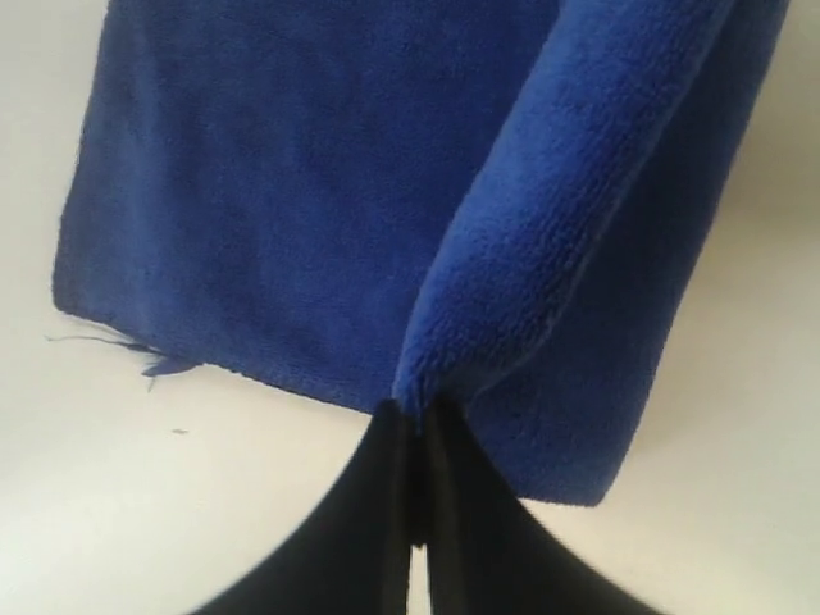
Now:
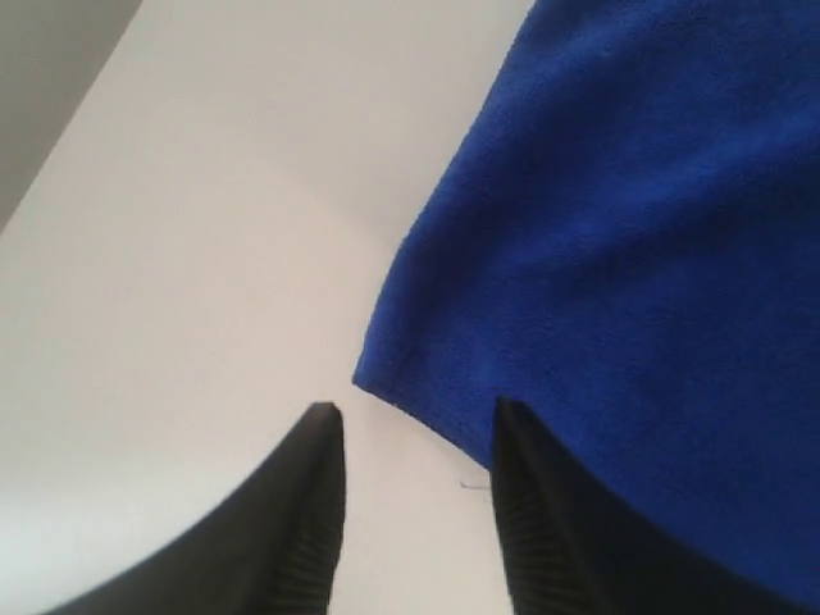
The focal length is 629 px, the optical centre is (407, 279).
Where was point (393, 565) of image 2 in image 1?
[49, 436]
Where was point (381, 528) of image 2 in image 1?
[32, 414]
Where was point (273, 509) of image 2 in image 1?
on the gripper
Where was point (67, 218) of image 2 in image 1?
out of view
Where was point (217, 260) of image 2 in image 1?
out of view
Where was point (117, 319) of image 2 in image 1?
out of view
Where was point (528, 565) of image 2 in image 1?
on the gripper
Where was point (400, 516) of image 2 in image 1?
[42, 399]
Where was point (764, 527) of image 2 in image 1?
[248, 302]
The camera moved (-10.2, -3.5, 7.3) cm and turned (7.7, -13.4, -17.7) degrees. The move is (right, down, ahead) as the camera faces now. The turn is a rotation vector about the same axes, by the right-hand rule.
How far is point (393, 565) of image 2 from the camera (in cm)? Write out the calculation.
Match in image 1: (49, 436)
Lens distortion: small
With the camera's turn undone = (49, 436) rotated by (-7.7, 13.4, 17.7) degrees = (175, 418)
Disparity in x = 175 − 393 = -218 px
Pixels from centre = 175 − 407 = -232 px
Depth = (focal length × move right − pixels from centre × move ahead) ÷ disparity = (629 × (-10.2) − (-232) × 7.3) ÷ (-218) = (-6415.8 − (-1693.6)) ÷ (-218) = -4722.2 ÷ (-218) = 21.7 cm
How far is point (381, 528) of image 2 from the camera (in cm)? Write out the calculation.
Match in image 1: (32, 414)
Lens distortion: small
With the camera's turn undone = (32, 414) rotated by (-7.7, 13.4, 17.7) degrees = (169, 394)
Disparity in x = 169 − 381 = -212 px
Pixels from centre = 169 − 407 = -238 px
Depth = (focal length × move right − pixels from centre × move ahead) ÷ disparity = (629 × (-10.2) − (-238) × 7.3) ÷ (-212) = (-6415.8 − (-1737.4)) ÷ (-212) = -4678.4 ÷ (-212) = 22.1 cm
